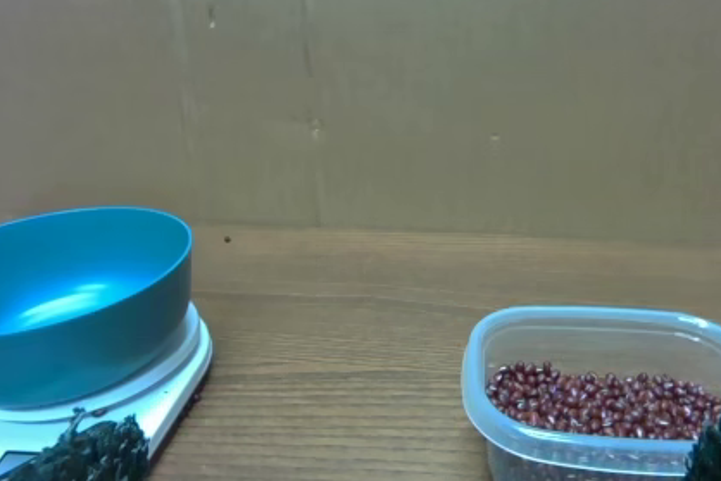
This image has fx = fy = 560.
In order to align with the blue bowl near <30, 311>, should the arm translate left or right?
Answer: Left!
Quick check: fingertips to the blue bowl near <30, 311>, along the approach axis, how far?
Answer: Something like 0.262 m.
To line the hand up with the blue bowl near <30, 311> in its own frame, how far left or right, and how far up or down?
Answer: Move 0.276 m to the left and 0.132 m down.
